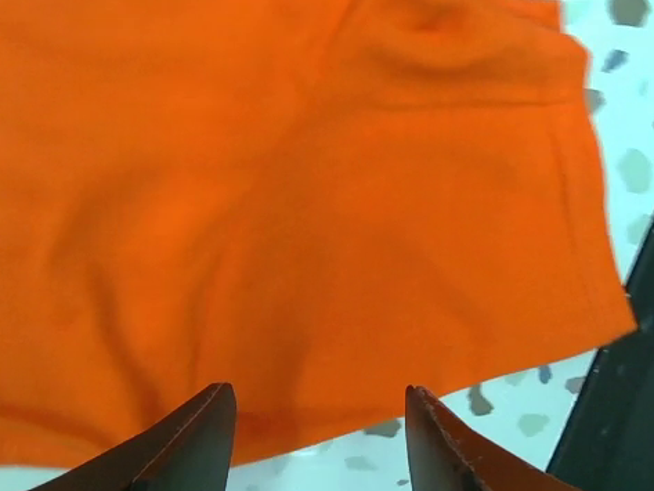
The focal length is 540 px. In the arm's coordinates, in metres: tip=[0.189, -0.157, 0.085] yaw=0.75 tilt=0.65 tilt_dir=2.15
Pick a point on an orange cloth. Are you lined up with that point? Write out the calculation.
Orange cloth: at (306, 187)
Spot straight below the gripper: (301, 327)
Error right in the picture ≈ 0.003 m
Error up in the picture ≈ 0.056 m
Picture right, in the arm's axes = (cos(yaw), sin(yaw)) = (cos(0.75), sin(0.75)) = (0.732, 0.682)
Picture up, in the arm's axes = (-sin(yaw), cos(yaw)) = (-0.682, 0.732)
Move = error right × picture right + error up × picture up = 0.003 × (0.732, 0.682) + 0.056 × (-0.682, 0.732) = (-0.036, 0.043) m
Target = tip + move = (0.189, -0.157) + (-0.036, 0.043) = (0.153, -0.114) m
Distance to move = √((-0.036)² + 0.043²) = 0.056 m
Lined up (within 0.02 m)? 0.056 ≥ 0.02, so no
